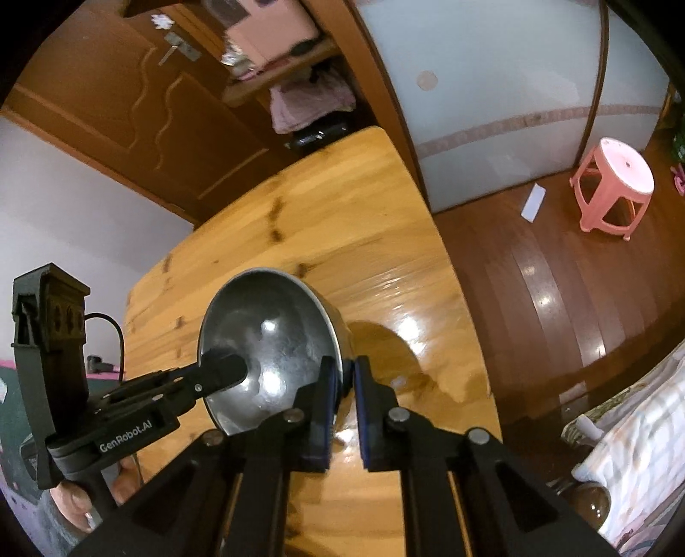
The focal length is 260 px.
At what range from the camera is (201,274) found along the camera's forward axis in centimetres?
35.6

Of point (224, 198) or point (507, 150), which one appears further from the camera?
point (224, 198)

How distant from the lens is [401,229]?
0.239m

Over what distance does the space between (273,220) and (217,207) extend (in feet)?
4.614

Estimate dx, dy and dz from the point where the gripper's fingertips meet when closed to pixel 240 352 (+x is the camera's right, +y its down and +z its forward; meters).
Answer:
(-0.070, 0.002, 0.036)

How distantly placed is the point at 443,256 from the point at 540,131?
814mm

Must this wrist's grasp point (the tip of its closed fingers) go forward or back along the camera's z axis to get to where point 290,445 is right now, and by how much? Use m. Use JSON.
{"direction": "back", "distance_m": 0.059}

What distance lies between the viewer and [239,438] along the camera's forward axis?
0.229 ft

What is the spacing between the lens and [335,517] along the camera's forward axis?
0.625ft

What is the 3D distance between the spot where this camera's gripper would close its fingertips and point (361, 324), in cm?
10.6

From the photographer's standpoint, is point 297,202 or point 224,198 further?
point 224,198

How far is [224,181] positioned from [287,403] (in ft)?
4.852

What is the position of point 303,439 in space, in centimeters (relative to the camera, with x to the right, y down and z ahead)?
(-1.2, 4.5, 7.2)

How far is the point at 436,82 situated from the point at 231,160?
1.120 meters

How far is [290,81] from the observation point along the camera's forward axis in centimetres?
72.7

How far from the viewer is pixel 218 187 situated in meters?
1.303

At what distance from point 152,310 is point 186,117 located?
3.277 ft

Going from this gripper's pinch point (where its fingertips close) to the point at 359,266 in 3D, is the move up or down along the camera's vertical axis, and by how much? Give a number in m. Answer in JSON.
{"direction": "up", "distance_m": 0.063}

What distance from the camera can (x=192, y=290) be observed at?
14.05 inches

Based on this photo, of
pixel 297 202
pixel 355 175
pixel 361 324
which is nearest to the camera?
pixel 361 324

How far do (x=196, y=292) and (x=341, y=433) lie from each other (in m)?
0.288

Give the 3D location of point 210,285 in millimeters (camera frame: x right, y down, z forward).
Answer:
(-187, -14, 338)

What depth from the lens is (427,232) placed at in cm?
22.8

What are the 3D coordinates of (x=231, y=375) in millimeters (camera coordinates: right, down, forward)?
(-73, 53, 154)

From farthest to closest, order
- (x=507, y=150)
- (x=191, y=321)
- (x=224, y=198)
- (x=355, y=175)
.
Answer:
1. (x=224, y=198)
2. (x=507, y=150)
3. (x=191, y=321)
4. (x=355, y=175)

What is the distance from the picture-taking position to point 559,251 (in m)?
0.699

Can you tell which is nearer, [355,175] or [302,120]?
[355,175]
